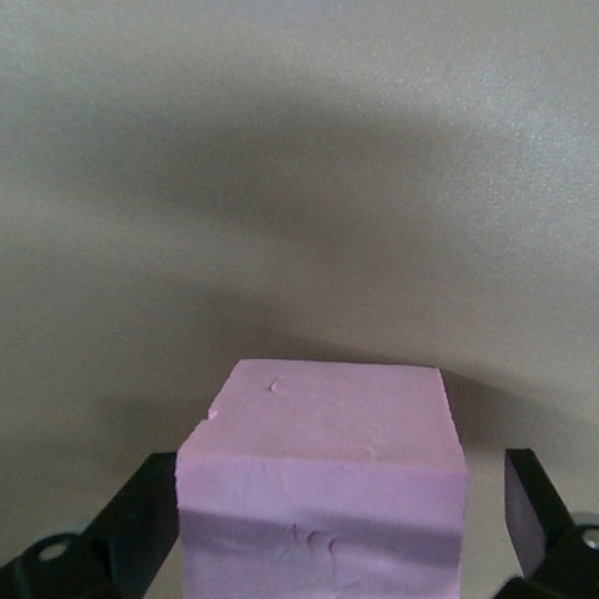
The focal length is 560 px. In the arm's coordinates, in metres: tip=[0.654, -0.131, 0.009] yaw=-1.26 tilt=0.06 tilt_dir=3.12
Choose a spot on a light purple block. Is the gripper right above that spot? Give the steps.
Light purple block: at (322, 476)
Going straight down, the gripper lands at: (344, 458)
Error right in the image ≈ -0.001 m
Error up in the image ≈ 0.019 m (measured parallel to the ground, though from here the point appears below the landing spot)
Image right, in the arm's axes = (cos(yaw), sin(yaw)) = (cos(-1.26), sin(-1.26)) = (0.306, -0.952)
Image up, in the arm's axes = (-sin(yaw), cos(yaw)) = (0.952, 0.306)
Move = error right · image right + error up · image up = -0.001 · (0.306, -0.952) + 0.019 · (0.952, 0.306) = (0.018, 0.007) m
New position = tip + move = (0.654, -0.131) + (0.018, 0.007) = (0.672, -0.124) m
Length of the move = √(0.018² + 0.007²) = 0.019 m
Lined up (within 0.02 m)? 0.019 < 0.02, so yes
